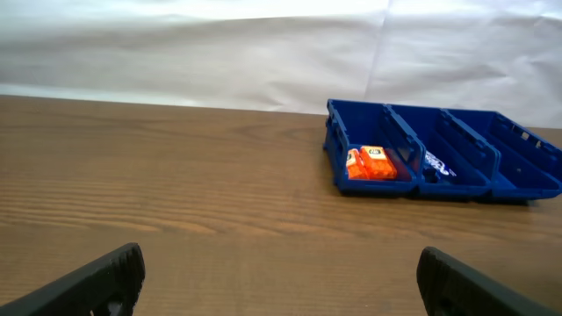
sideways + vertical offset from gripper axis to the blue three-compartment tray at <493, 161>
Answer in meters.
Move the gripper 0.266 meters to the right and 0.093 meters down.
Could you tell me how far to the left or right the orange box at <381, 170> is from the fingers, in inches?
Maybe 5.0 inches to the right.
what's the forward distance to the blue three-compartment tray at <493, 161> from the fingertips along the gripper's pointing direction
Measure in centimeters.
I'd say 27.2 centimeters.
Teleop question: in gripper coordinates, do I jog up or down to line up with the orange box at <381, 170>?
To aim directly at the orange box at <381, 170>, the end effector must shift, in its own frame, down.
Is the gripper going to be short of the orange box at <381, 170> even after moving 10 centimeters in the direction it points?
yes
